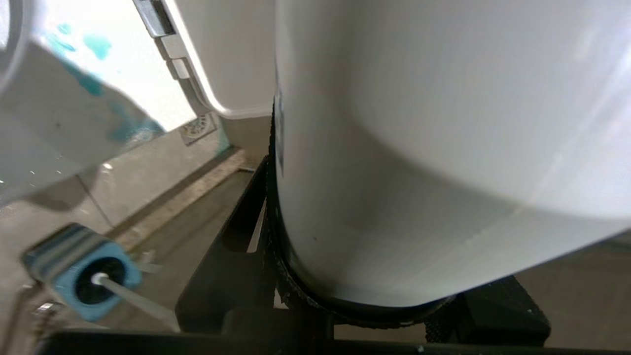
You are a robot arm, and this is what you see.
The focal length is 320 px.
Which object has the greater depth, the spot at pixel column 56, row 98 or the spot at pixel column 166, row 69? the spot at pixel column 166, row 69
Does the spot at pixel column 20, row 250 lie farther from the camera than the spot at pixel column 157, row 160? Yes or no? no
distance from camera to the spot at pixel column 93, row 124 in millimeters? 282 mm
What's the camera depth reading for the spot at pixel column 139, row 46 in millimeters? 296 mm
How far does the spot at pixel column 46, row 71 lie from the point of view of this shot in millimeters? 252 mm
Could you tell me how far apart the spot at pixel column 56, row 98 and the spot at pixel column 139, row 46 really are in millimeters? 85 mm
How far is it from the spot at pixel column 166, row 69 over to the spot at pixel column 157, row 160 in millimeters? 495 mm
